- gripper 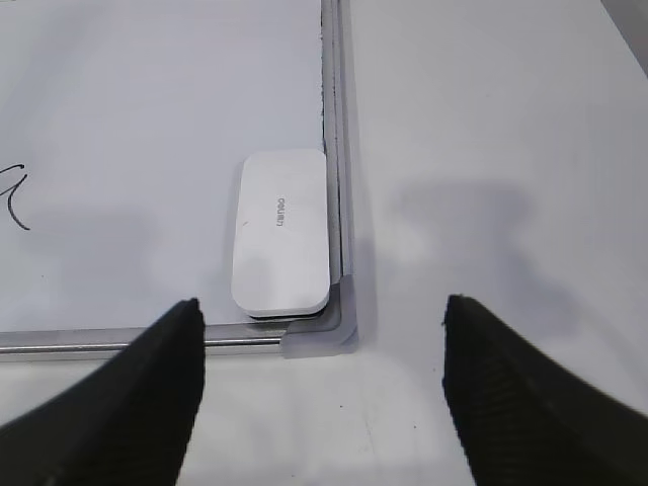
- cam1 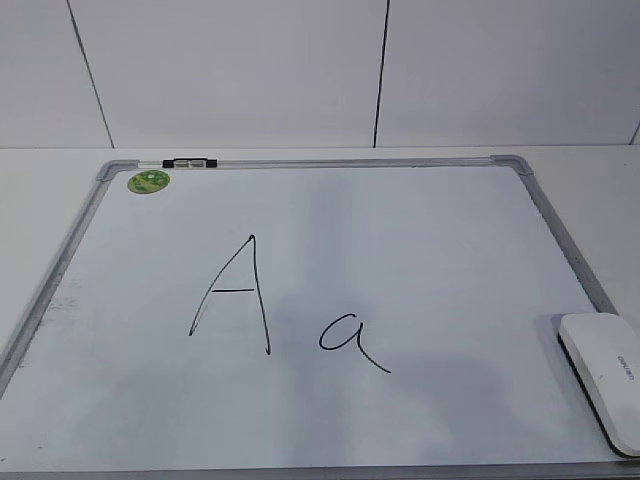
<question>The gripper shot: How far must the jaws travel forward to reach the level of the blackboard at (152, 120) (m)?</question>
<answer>~0.347 m</answer>
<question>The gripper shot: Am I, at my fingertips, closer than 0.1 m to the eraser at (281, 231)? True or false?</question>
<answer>False</answer>
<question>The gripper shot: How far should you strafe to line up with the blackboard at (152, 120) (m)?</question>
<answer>Left: 0.144 m</answer>
